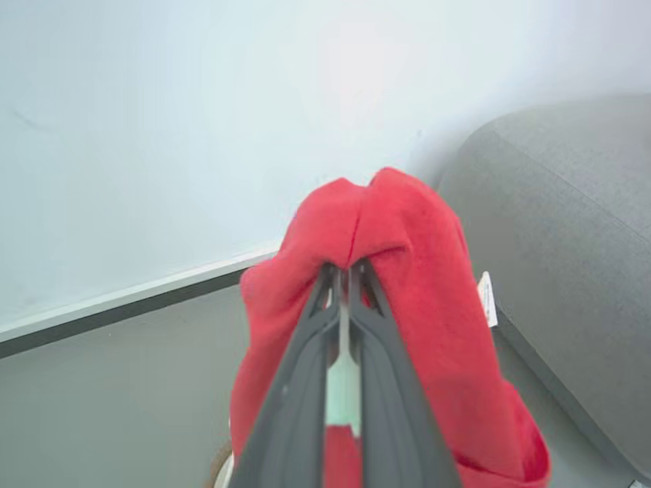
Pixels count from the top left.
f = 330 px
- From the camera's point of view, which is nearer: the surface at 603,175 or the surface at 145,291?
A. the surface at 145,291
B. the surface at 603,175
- B
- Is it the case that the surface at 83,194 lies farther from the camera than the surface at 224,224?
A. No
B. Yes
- A
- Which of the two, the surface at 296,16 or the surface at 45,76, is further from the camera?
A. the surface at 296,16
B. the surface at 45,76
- A
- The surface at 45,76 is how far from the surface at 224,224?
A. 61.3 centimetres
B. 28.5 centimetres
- B
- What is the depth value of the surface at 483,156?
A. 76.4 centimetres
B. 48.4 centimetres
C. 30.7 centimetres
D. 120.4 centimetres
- B
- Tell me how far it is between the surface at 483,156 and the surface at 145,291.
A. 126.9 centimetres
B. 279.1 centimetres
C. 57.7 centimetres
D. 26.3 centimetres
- C
